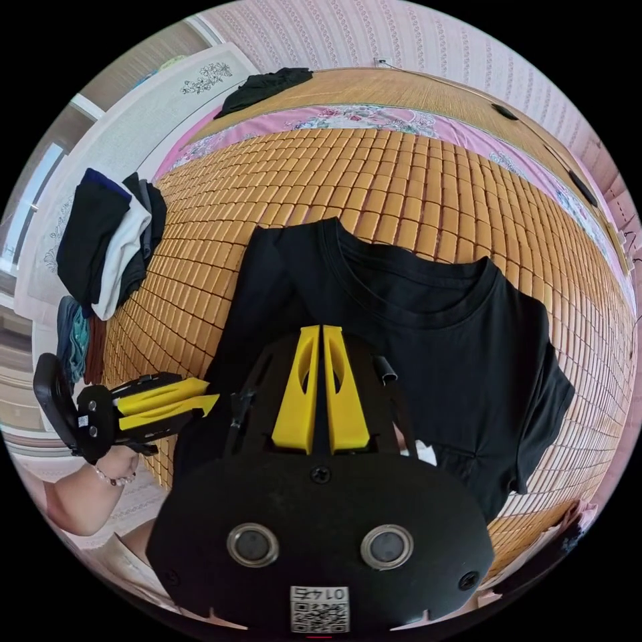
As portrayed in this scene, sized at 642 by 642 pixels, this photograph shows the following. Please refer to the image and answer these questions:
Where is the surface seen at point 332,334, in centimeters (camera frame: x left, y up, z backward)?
(-0.6, -0.4, -10.7)

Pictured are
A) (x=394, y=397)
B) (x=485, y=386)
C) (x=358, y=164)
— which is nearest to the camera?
(x=394, y=397)

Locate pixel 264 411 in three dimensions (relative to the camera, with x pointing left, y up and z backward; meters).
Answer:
(0.022, -0.032, -0.066)

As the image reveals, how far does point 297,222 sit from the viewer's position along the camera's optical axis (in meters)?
0.217

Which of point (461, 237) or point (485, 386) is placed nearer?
point (485, 386)

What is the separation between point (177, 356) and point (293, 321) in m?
0.200

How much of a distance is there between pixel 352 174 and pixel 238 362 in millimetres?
292

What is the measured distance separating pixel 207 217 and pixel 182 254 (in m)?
0.079

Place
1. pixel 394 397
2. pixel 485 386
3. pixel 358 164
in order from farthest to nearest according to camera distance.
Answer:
pixel 358 164, pixel 485 386, pixel 394 397

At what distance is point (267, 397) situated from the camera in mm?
71

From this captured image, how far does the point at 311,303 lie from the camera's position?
18.7cm

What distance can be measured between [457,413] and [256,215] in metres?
0.345

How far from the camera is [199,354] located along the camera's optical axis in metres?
0.220

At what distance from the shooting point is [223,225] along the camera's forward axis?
245mm

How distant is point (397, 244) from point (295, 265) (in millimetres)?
114

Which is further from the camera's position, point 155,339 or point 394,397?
point 155,339

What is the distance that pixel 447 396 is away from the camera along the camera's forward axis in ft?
0.472

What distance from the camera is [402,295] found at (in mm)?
165

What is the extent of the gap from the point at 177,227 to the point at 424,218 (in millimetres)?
441

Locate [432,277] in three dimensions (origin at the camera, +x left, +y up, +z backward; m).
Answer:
(-0.109, 0.049, -0.162)

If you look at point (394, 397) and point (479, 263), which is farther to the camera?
point (479, 263)

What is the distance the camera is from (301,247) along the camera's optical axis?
20.1cm

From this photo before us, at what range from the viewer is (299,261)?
198mm
